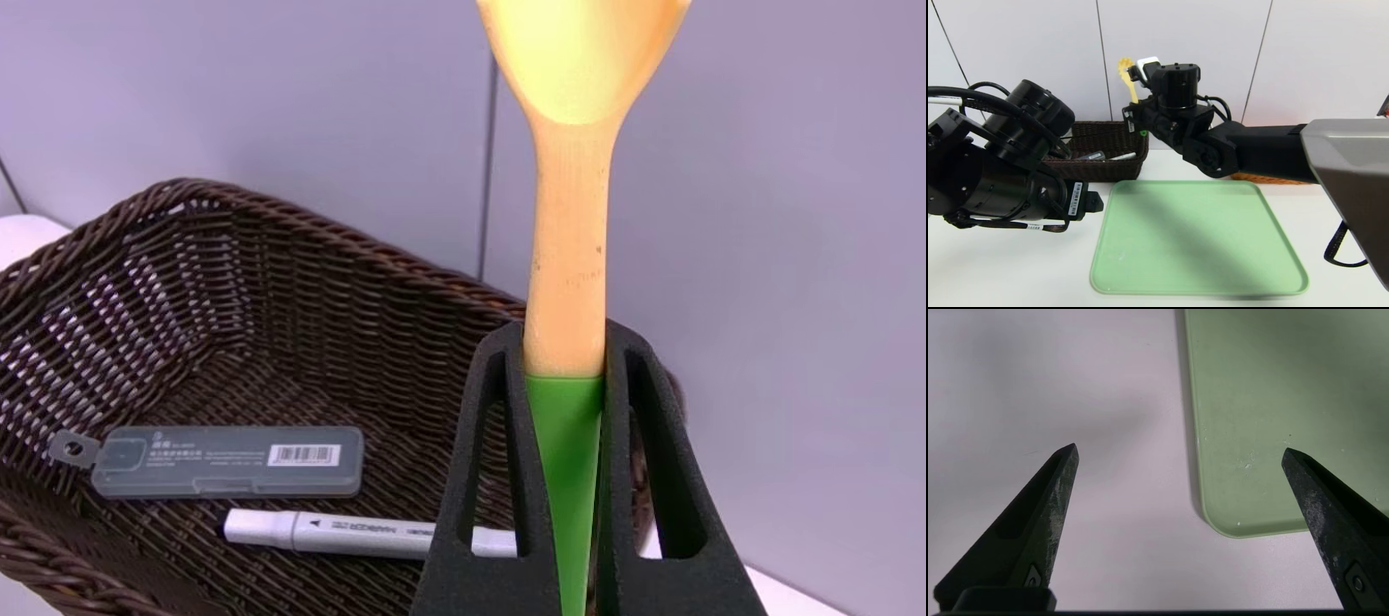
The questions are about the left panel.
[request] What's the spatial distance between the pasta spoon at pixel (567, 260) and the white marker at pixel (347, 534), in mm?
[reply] 244 millimeters
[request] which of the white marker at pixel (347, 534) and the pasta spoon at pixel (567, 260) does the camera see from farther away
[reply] the white marker
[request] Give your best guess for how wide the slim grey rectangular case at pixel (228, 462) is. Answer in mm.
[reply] 36 millimeters
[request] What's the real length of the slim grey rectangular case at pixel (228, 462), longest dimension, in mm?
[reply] 143 millimeters
